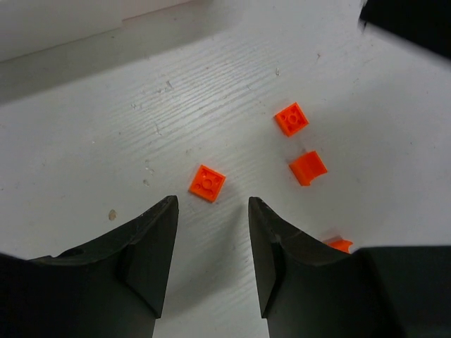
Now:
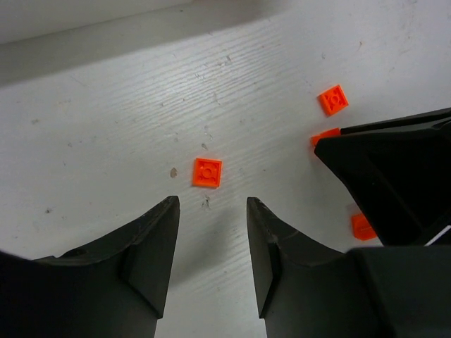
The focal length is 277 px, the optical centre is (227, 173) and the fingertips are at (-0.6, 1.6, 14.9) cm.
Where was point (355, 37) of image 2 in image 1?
[312, 49]
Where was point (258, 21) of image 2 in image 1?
[201, 41]
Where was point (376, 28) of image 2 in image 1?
[334, 38]
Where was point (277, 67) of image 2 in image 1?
[225, 89]
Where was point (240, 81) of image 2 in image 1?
[183, 107]
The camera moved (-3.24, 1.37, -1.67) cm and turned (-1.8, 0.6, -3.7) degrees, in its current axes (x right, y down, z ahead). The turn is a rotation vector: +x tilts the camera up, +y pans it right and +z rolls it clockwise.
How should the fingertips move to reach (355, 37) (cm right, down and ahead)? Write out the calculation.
Match in image 1: (312, 49)
Lens distortion: small
Without the rotation = (312, 49) rotated by (1.8, -0.6, 3.7) degrees = (318, 45)
Parallax in x = 318 - 355 = -37 px
Pixels from centre = 318 - 227 = 91 px
Depth = (focal length × move right - pixels from centre × move ahead) / parallax = (277 × (-3.24) - 91 × (-1.67)) / (-37) = (-897.48 - (-151.97)) / (-37) = -745.51 / (-37) = 20.1 cm
Right of the camera ≈ 9.4 cm
Down from the camera ≈ -10.0 cm
Offset = (right, down, depth) - fingertips = (9.4, -10.0, 20.1) - (-0.6, 1.6, 14.9) = (10.0, -11.6, 5.2) cm
Between the fingers? no
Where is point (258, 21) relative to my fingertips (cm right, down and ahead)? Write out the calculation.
Match in image 1: (201, 41)
Lens distortion: small
Without the rotation = (201, 41) rotated by (1.8, -0.6, 3.7) degrees = (207, 29)
Parallax in x = 207 - 258 = -51 px
Pixels from centre = 207 - 227 = -20 px
Depth = (focal length × move right - pixels from centre × move ahead) / parallax = (277 × (-3.24) - (-20) × (-1.67)) / (-51) = (-897.48 - 33.4) / (-51) = -930.88 / (-51) = 18.3 cm
Right of the camera = (x - centre x) × depth / focal length = (258 - 227) × 18.3 / 277 = 2.0 cm
Down from the camera = (y - centre y) × depth / focal length = (21 - 173) × 18.3 / 277 = -10.0 cm
Offset = (right, down, depth) - fingertips = (2.0, -10.0, 18.3) - (-0.6, 1.6, 14.9) = (2.6, -11.6, 3.4) cm
Between the fingers? no
